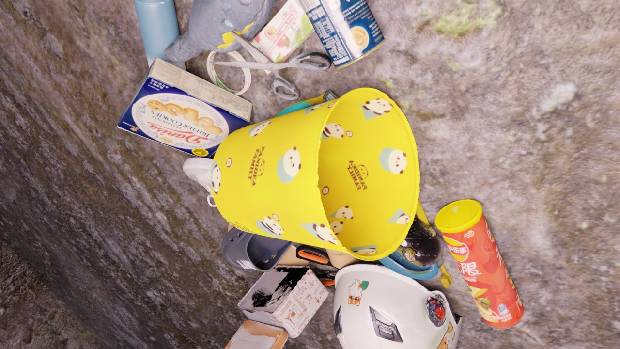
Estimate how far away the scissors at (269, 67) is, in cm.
65.1
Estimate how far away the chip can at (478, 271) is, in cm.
70.0
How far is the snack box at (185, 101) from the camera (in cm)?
79.9
